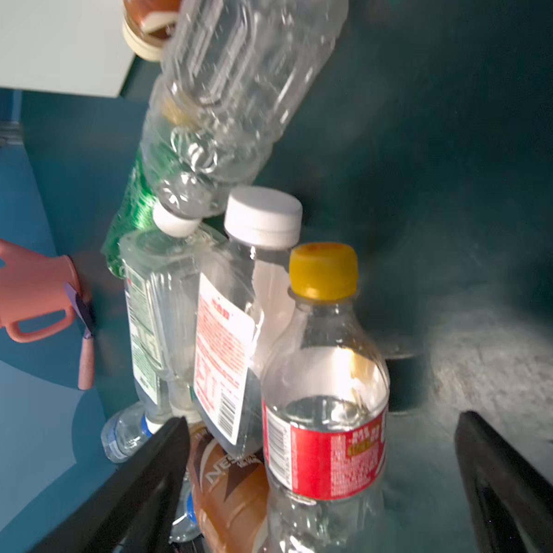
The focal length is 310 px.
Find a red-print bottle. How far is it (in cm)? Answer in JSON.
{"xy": [324, 381], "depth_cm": 12.8}
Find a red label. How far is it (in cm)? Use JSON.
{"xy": [327, 465], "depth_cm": 12.5}
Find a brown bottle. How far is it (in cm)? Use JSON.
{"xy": [229, 485], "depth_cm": 22.6}
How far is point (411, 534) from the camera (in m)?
0.172
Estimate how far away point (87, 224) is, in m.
0.478
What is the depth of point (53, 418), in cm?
61.7
